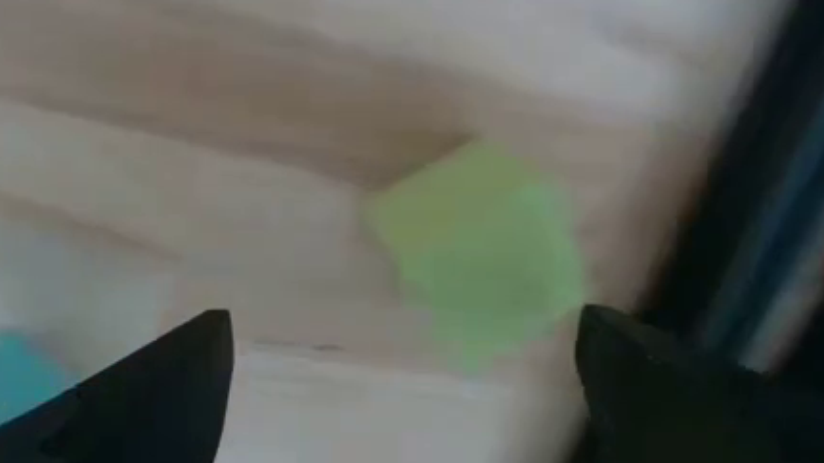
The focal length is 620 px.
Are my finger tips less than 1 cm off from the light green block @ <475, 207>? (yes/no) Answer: no
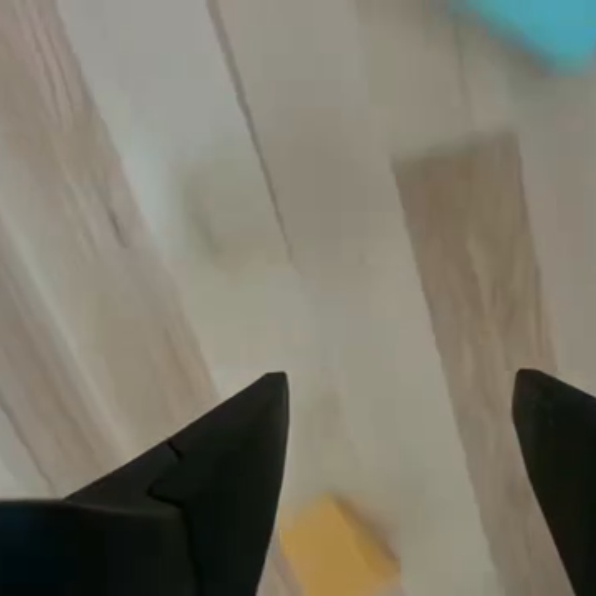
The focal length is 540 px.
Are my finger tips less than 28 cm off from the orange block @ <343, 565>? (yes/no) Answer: yes
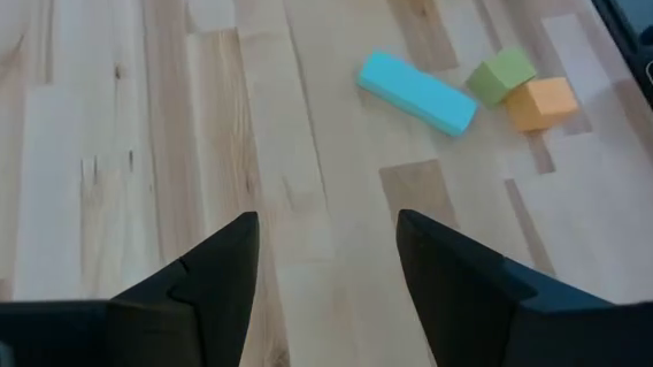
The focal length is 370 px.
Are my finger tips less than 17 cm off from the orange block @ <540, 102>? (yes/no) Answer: no
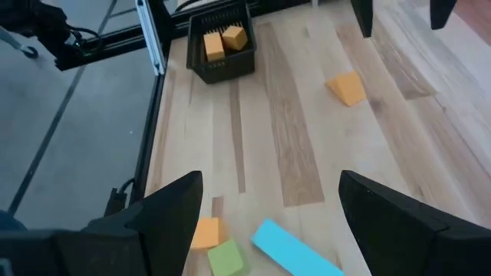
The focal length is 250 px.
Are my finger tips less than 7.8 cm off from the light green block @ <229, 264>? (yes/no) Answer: no
